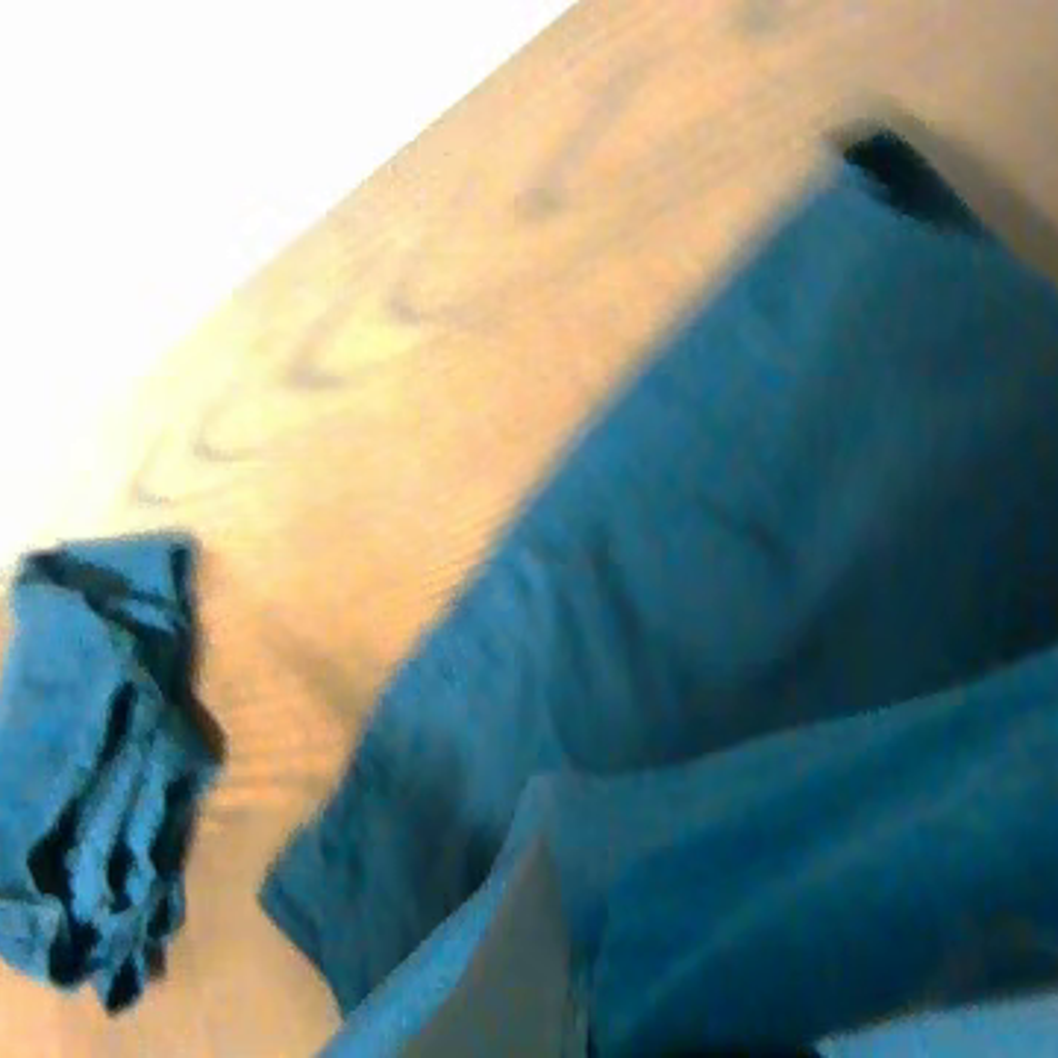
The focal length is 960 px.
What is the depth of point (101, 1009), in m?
0.634
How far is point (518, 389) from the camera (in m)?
0.470
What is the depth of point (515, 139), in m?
0.491
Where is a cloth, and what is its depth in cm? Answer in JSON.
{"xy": [95, 768], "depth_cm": 59.0}
